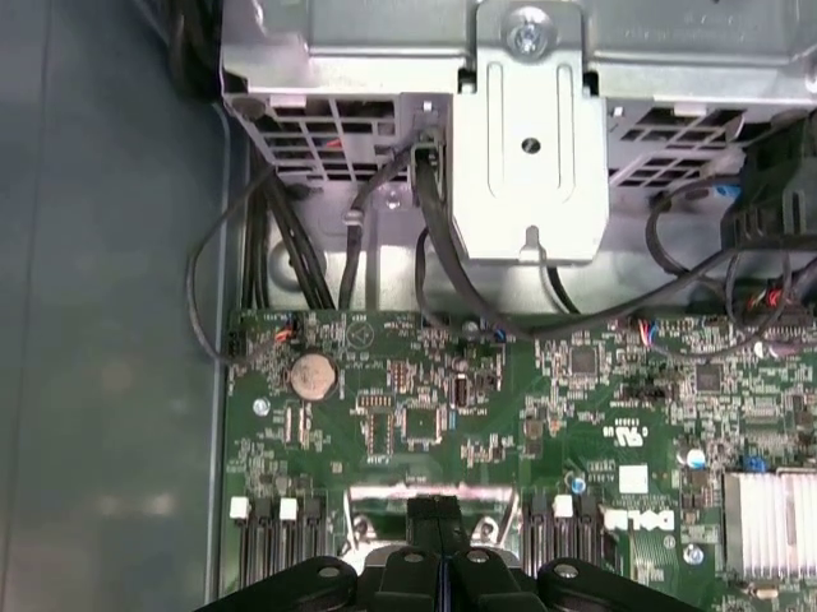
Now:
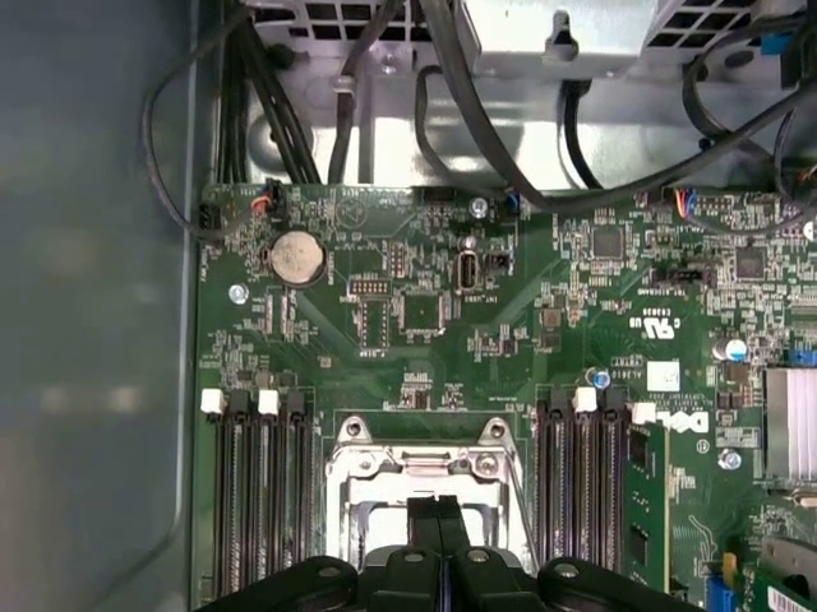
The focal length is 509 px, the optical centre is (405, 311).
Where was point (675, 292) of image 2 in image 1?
[643, 404]
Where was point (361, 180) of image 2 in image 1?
[368, 299]
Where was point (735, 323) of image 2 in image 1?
[697, 431]
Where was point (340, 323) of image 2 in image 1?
[350, 432]
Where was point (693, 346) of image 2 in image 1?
[660, 452]
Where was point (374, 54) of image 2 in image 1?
[380, 192]
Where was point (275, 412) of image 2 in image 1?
[293, 517]
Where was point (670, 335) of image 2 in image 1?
[639, 443]
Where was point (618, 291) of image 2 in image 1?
[593, 403]
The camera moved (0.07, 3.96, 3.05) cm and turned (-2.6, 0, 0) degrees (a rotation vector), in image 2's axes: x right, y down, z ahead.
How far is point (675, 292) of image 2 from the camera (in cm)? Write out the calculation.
Match in image 1: (643, 404)
Lens distortion: small
Corrected for the turn = (643, 404) rotated by (2.6, 0, 0) degrees = (641, 380)
Disparity in y = 380 - 292 = 88 px
Pixels from centre = 380 - 311 = 69 px
Depth = (focal length * move down - pixels from centre * move ahead) / disparity = (509 * 3.96 - 69 * 3.05) / 88 = (2015.64 - 210.45) / 88 = 1805.19 / 88 = 20.5 cm
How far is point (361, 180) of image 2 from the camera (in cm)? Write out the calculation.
Match in image 1: (368, 299)
Lens distortion: small
Corrected for the turn = (368, 299) rotated by (2.6, 0, 0) degrees = (368, 276)
Disparity in y = 276 - 180 = 96 px
Pixels from centre = 276 - 311 = -35 px
Depth = (focal length * move down - pixels from centre * move ahead) / disparity = (509 * 3.96 - (-35) * 3.05) / 96 = (2015.64 - (-106.75)) / 96 = 2122.39 / 96 = 22.1 cm
